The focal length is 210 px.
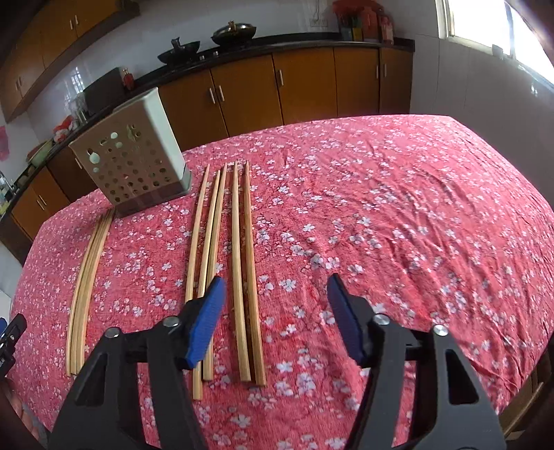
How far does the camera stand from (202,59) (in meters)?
1.019

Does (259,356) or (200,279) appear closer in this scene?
(259,356)

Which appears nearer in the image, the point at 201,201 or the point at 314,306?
the point at 314,306

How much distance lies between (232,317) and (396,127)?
410 millimetres

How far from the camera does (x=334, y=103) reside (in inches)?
51.15

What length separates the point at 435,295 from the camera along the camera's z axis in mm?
130

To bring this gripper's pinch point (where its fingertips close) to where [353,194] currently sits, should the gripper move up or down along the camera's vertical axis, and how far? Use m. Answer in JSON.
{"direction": "up", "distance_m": 0.070}

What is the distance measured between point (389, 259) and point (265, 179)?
17.2 cm

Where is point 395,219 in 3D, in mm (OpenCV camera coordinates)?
(117, -5, 188)

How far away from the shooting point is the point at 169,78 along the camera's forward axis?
0.921m

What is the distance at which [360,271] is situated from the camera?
6.31 inches

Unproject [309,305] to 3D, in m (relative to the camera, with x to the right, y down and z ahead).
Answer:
(0.024, 0.060, 0.150)

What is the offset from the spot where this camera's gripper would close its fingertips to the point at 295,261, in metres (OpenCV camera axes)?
(0.015, -0.006, 0.048)

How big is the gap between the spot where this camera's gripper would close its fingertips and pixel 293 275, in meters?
0.042

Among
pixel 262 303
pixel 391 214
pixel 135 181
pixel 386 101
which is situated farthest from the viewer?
pixel 386 101

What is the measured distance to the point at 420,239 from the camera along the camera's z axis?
0.550 ft

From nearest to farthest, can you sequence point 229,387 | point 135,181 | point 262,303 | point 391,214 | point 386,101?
point 229,387, point 262,303, point 391,214, point 135,181, point 386,101

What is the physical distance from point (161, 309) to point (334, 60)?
1.540 meters

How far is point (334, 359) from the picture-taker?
0.120m

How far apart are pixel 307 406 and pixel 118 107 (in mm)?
371

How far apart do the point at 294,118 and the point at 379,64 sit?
2.649 ft

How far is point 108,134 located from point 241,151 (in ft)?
0.671

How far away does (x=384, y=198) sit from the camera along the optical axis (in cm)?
21.0

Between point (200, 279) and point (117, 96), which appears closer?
point (200, 279)

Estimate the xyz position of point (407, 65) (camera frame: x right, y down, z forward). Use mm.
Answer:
(1038, -1266, 1096)

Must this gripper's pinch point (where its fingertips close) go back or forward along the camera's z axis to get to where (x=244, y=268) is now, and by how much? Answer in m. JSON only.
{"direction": "forward", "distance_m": 0.050}

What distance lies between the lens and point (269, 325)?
0.144 metres
